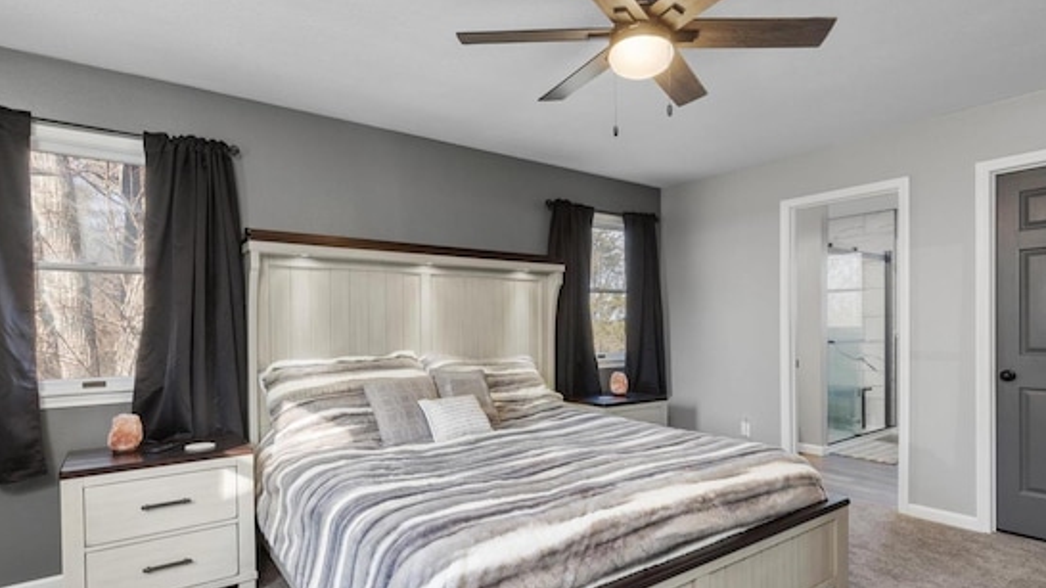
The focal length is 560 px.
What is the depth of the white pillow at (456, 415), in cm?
291.6
